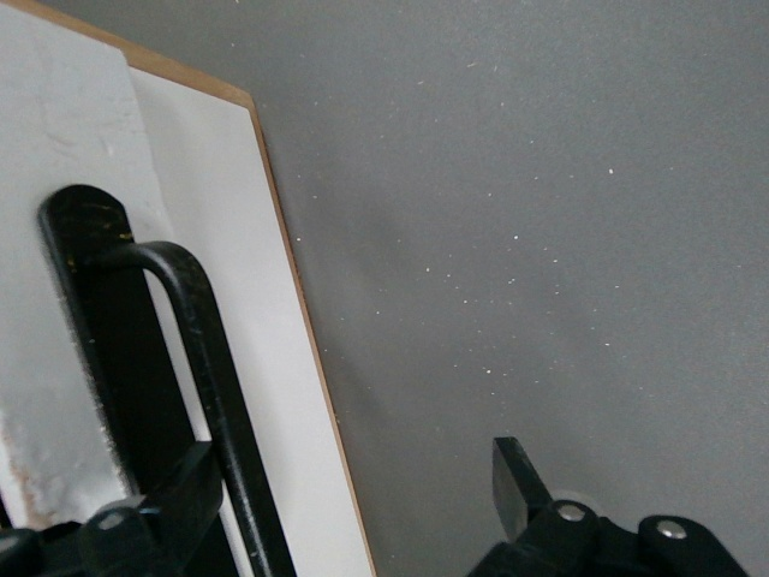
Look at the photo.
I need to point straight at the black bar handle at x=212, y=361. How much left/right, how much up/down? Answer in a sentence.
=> Jog 44 millimeters to the left and 43 millimeters up.
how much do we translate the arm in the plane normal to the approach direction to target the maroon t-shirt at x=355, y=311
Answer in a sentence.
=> I don't see the maroon t-shirt anywhere in the frame.
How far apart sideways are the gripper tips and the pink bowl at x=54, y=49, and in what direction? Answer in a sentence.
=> I can't answer that: there isn't a pink bowl in the photo.
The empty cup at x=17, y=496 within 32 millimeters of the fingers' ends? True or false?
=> I can't find the empty cup in this picture.
